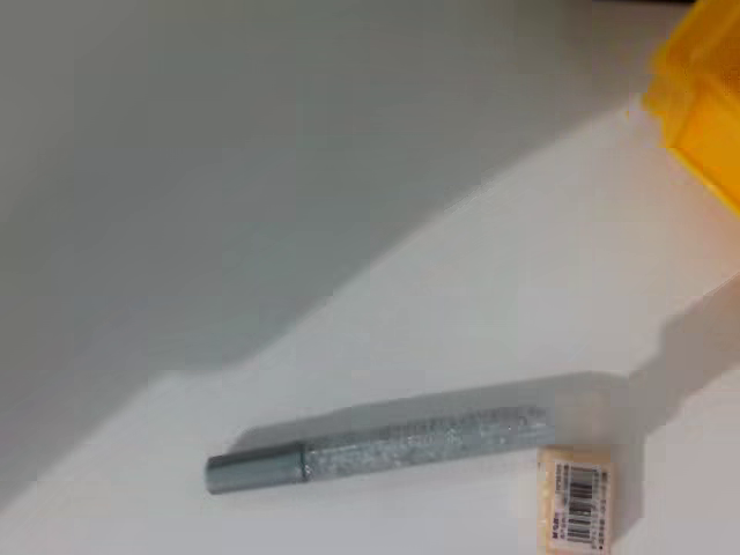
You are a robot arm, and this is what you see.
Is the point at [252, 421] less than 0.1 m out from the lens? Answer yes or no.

No

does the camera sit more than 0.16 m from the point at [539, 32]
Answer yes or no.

Yes

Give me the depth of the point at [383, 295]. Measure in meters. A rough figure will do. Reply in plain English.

Depth: 0.26 m.

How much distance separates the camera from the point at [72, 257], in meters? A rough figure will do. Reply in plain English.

The depth is 0.27 m.

